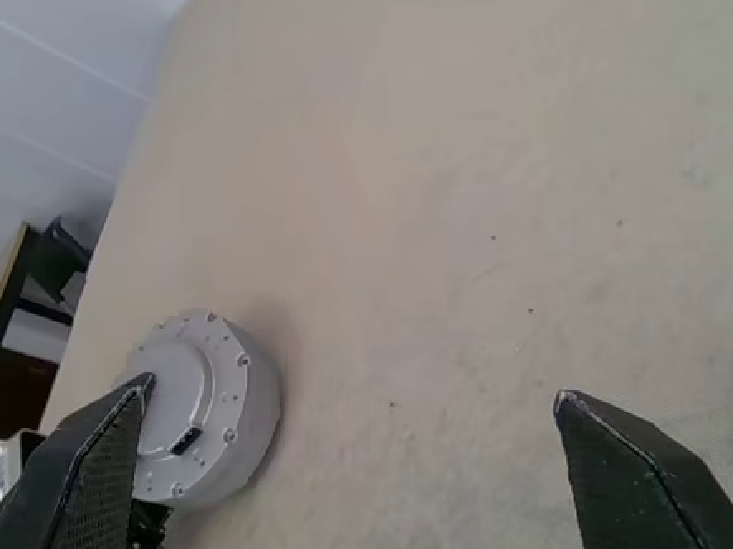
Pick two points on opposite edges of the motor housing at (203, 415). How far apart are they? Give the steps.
True size ~ 9.7 cm
Edges: (189, 309), (216, 503)
Size in pixels = sqrt((216 - 189)**2 + (503 - 309)**2) = 196 px
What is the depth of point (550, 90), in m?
0.236
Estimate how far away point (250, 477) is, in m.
0.294
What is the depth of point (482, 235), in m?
0.237
